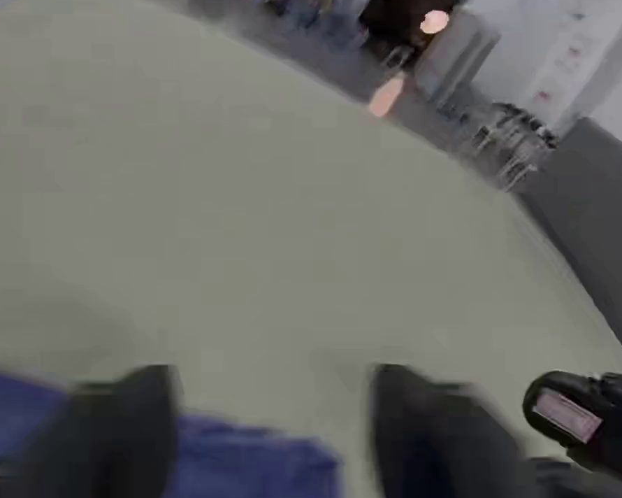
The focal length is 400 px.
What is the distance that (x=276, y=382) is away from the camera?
0.403 meters

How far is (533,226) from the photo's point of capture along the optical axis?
1556 millimetres

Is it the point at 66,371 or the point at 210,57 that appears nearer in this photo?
the point at 66,371

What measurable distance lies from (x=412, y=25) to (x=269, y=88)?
21.574ft

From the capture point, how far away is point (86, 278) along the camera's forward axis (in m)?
0.366

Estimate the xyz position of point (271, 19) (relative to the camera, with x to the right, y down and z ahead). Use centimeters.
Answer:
(-57.6, -363.9, 560.9)

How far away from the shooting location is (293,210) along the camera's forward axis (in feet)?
2.253

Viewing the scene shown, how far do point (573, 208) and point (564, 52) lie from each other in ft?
25.046

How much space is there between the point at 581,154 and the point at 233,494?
1.680 m

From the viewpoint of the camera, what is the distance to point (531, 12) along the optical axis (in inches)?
249.73

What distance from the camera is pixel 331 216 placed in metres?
0.740

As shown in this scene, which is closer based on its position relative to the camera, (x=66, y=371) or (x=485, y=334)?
(x=66, y=371)

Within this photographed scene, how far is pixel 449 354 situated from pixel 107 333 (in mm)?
486

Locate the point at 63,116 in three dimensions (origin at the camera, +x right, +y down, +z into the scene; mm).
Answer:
(-399, -207, 534)

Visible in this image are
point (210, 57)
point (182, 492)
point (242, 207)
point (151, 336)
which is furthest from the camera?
point (210, 57)

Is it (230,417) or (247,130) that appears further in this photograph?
(247,130)

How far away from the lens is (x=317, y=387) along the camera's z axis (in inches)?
16.74

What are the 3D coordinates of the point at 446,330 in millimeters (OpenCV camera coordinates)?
(227, 140, 645)

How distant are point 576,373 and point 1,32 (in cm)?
154.3

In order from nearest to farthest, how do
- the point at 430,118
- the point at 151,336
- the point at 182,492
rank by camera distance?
the point at 182,492, the point at 151,336, the point at 430,118

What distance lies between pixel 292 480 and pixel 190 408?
0.373 ft

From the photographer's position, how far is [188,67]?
0.994m

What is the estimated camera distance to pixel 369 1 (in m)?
6.001
